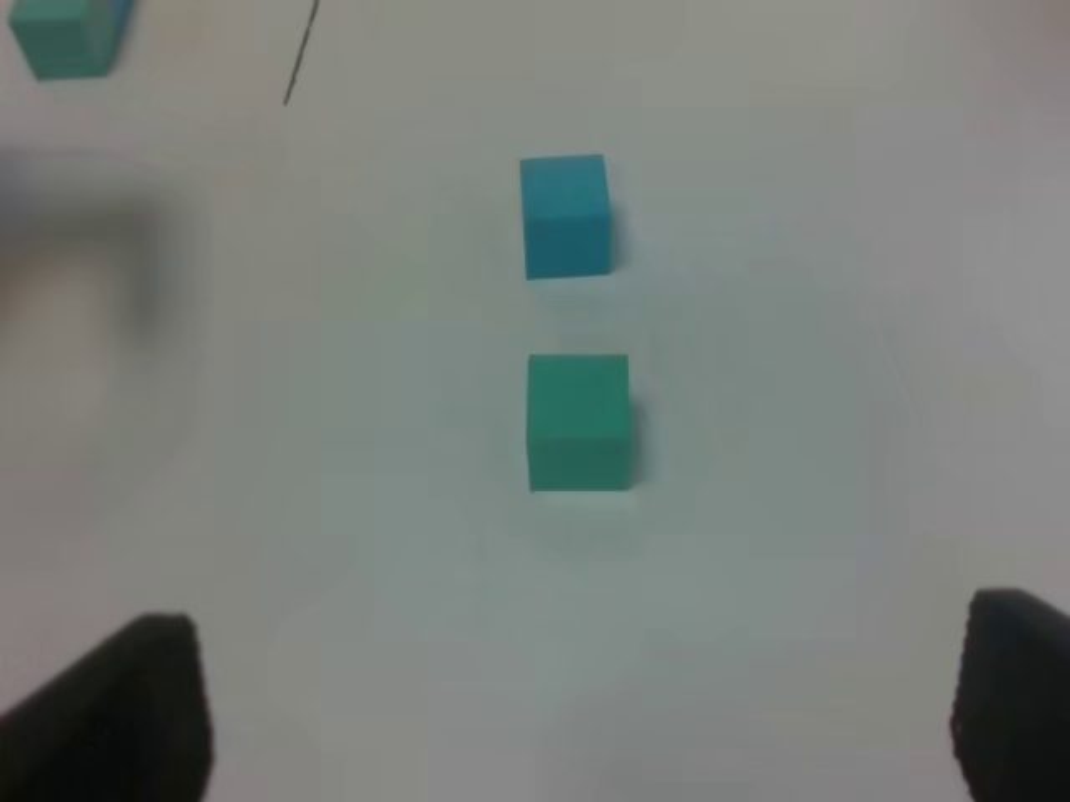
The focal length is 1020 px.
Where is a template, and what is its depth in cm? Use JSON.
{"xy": [67, 37], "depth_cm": 57.2}
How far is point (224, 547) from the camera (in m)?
0.397
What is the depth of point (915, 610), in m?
0.380
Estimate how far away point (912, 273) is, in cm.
48.8
